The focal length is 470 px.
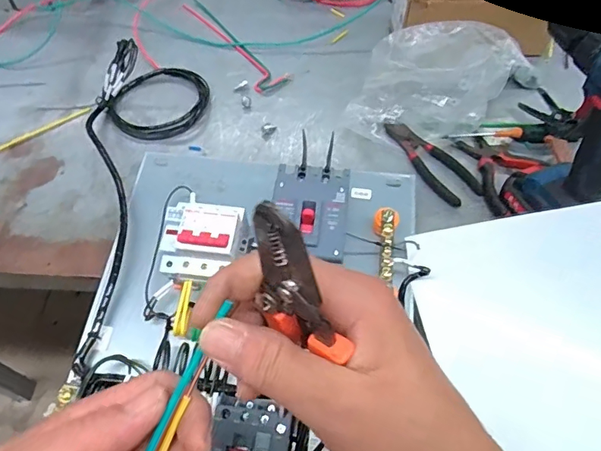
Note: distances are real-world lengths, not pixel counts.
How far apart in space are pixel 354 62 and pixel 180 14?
31.1 centimetres

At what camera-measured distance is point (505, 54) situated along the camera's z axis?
63.8cm

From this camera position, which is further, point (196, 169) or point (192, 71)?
point (192, 71)

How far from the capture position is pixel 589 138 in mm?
453

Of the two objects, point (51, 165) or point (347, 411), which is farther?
point (51, 165)

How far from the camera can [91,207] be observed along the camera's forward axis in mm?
565

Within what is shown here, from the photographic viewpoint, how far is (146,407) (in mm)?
213

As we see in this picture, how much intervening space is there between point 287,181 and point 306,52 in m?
0.331

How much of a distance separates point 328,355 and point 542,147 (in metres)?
0.533

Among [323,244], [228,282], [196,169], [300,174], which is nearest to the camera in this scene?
[228,282]

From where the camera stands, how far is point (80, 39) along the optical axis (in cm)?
73.0

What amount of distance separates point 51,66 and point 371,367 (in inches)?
27.75

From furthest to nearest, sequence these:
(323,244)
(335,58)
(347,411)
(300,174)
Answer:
(335,58)
(300,174)
(323,244)
(347,411)

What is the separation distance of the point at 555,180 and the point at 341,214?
0.237 m

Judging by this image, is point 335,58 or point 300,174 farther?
point 335,58

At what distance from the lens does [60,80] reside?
687 millimetres

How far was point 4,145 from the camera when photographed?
616mm

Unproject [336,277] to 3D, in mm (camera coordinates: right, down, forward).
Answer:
(16, 23, 212)

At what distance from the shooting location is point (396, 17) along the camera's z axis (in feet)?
2.330

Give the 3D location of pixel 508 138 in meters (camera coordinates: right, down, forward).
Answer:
(0.277, -0.116, 0.634)

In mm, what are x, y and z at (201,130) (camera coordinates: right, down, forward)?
(-134, -129, 644)

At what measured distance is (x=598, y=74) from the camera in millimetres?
425

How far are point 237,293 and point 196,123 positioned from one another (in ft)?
1.578
